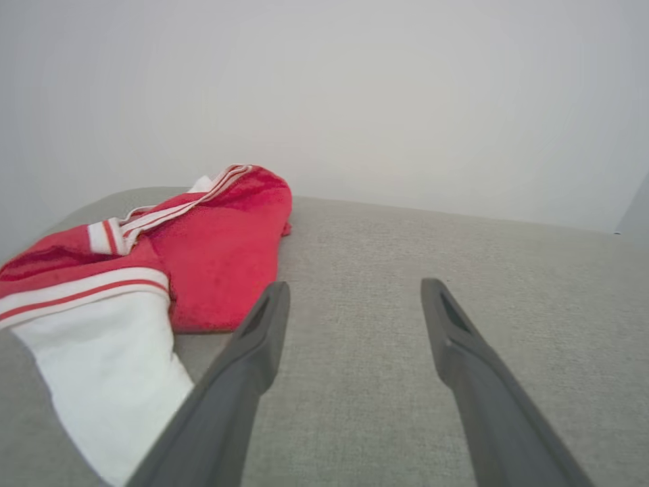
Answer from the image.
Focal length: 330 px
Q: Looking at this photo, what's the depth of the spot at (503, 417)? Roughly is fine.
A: Approximately 6 centimeters.
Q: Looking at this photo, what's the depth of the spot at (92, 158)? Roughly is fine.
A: Approximately 68 centimeters.
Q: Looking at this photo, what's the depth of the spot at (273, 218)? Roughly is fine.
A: Approximately 34 centimeters.
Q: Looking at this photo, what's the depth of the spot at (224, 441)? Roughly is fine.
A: Approximately 6 centimeters.
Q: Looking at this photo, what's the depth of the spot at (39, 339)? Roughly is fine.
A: Approximately 19 centimeters.
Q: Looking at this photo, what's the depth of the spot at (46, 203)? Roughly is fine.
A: Approximately 74 centimeters.
